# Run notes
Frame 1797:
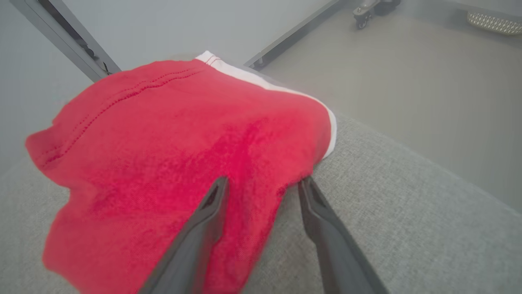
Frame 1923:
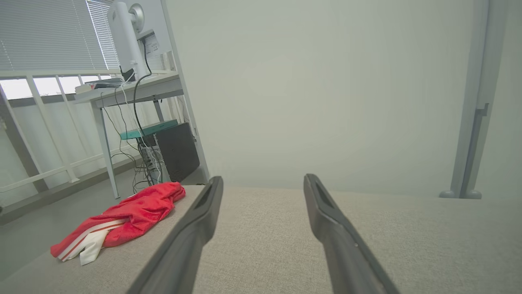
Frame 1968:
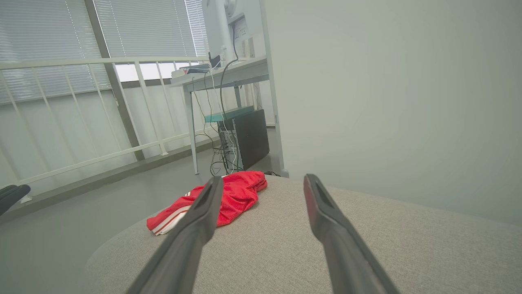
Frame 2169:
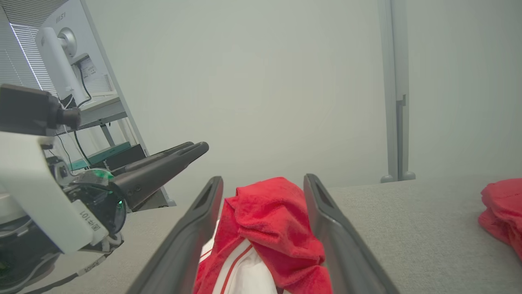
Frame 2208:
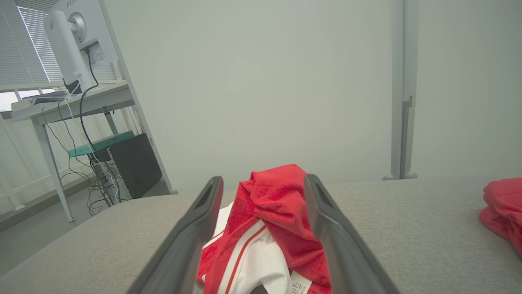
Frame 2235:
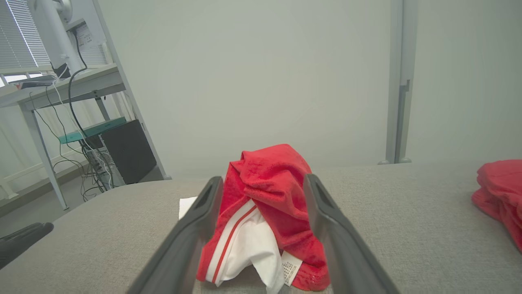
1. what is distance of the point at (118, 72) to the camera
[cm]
Roughly 86.9 centimetres.
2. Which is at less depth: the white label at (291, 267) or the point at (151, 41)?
The white label at (291, 267).
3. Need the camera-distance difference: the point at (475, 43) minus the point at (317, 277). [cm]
Roughly 30.1 centimetres.
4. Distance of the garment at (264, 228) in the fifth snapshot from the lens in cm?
Roughly 23.5 centimetres.
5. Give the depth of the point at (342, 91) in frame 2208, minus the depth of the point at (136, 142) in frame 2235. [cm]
-108.1 centimetres.
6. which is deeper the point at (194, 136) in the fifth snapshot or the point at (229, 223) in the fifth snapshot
The point at (194, 136) in the fifth snapshot.
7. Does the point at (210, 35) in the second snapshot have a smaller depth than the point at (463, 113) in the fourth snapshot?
No.
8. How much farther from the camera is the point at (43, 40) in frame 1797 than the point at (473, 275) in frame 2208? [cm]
13.9 centimetres.
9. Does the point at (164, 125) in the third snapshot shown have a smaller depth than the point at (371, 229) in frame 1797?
No.
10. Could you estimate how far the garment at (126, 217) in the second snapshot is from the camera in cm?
Roughly 42.0 centimetres.
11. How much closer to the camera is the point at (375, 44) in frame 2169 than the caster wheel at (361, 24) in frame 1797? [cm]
24.9 centimetres.
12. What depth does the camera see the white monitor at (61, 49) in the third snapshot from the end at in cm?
Roughly 91.2 centimetres.
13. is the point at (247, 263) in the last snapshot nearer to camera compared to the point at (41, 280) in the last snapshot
Yes.
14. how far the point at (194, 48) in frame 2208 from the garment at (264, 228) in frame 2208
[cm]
Roughly 72.2 centimetres.
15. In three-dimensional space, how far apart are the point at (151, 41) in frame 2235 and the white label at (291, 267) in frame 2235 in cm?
Roughly 86.2 centimetres.
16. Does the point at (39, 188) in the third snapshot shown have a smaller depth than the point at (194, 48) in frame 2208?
No.
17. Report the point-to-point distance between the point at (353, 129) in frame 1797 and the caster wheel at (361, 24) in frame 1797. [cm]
Roughly 94.0 centimetres.
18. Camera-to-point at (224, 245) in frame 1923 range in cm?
Roughly 33.7 centimetres.
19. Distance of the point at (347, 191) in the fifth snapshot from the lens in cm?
Roughly 42.2 centimetres.
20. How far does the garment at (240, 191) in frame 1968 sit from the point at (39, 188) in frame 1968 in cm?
Roughly 241.9 centimetres.
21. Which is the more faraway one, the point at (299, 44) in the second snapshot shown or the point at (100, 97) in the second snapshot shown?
The point at (100, 97) in the second snapshot shown.
